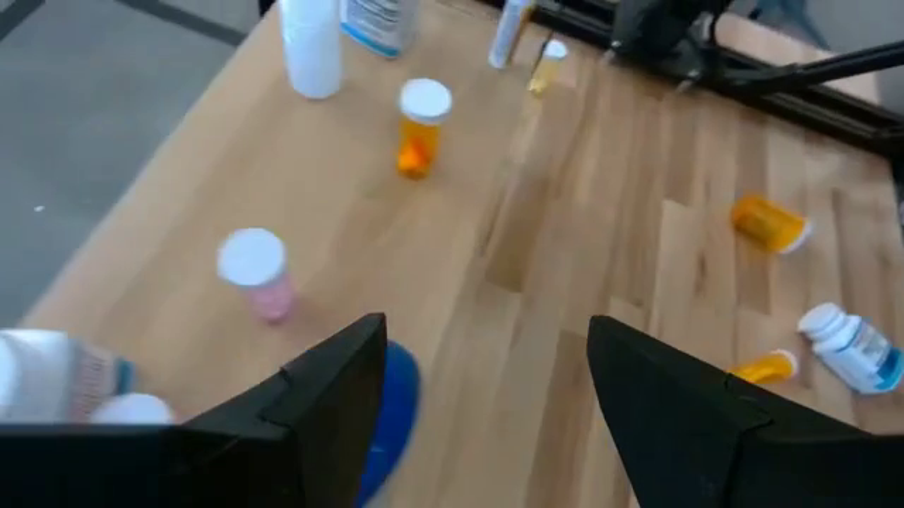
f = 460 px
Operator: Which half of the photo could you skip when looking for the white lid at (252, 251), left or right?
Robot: Right
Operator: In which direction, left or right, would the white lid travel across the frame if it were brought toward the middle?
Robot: Right
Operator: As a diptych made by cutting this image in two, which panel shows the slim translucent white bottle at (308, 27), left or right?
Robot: Left
